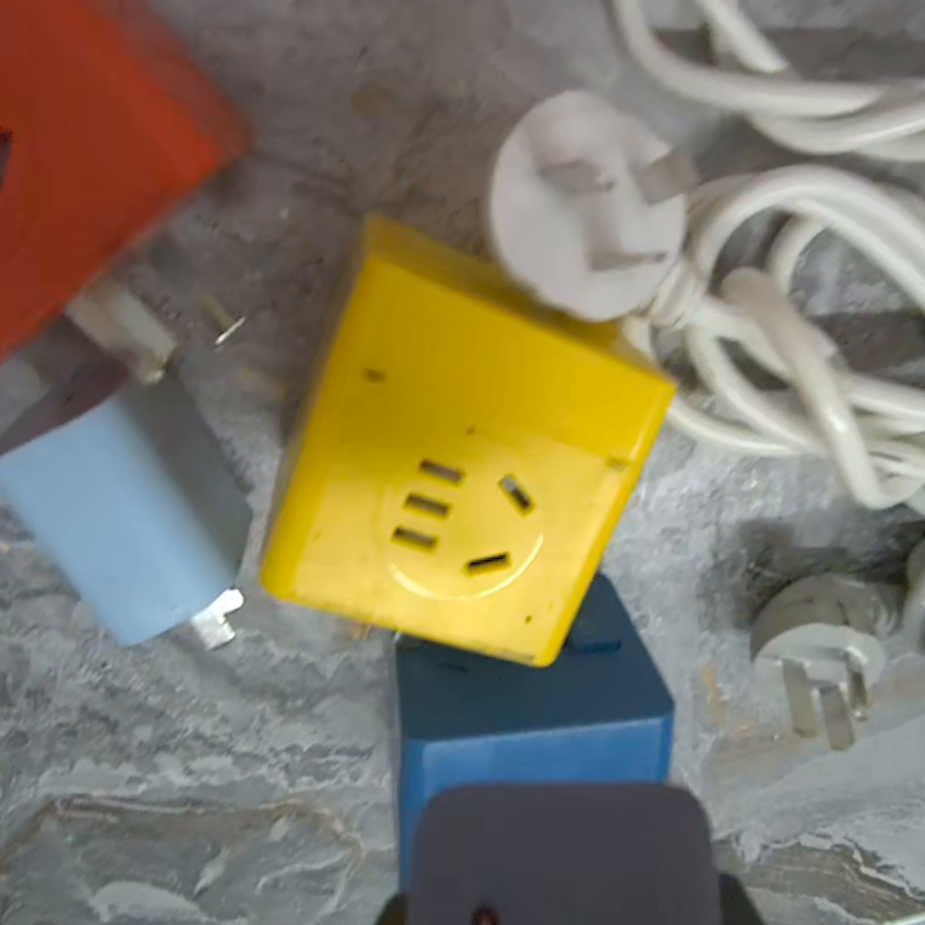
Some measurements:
Query: The small grey plug at <820, 626> width? No need to be exact.
Result: about 0.04 meters
